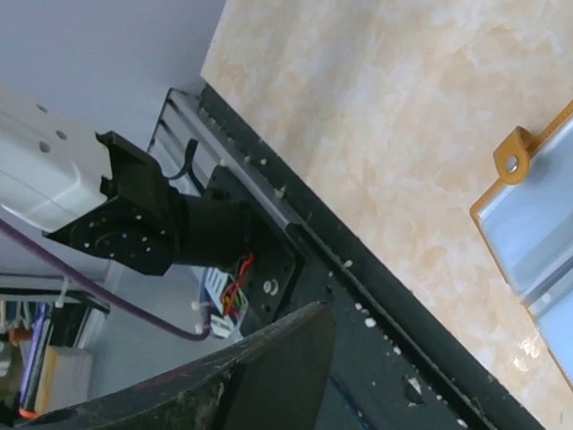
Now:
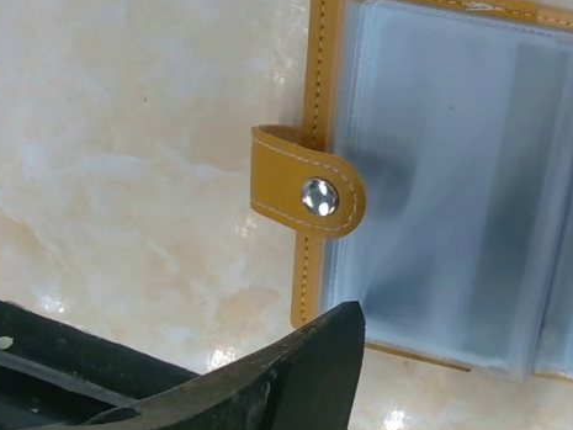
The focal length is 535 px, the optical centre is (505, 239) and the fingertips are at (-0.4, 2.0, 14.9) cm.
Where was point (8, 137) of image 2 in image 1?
[385, 167]
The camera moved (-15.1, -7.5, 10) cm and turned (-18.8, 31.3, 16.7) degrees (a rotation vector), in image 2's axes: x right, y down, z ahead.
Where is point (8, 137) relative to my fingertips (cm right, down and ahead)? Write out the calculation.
Same point in image 1: (385, 167)
Lens distortion: small
With the camera's turn undone = (385, 167) rotated by (18.8, -31.3, -16.7) degrees = (-116, 19)
Shift in x = -116 − 8 = -124 px
Pixels from centre = -116 − 505 = -621 px
Depth = (focal length × move right − pixels from centre × move ahead) ÷ shift = (535 × (-15.1) − (-621) × 10) ÷ (-124) = (-8078.5 − (-6210)) ÷ (-124) = -1868.5 ÷ (-124) = 15.1 cm
Right of the camera ≈ -14.3 cm
Down from the camera ≈ -2.9 cm
From the fingertips = (right, down, depth) − fingertips = (-14.3, -2.9, 15.1) − (-0.4, 2.0, 14.9) = (-13.9, -4.9, 0.2) cm
Would closing now pinch that exact spot? no
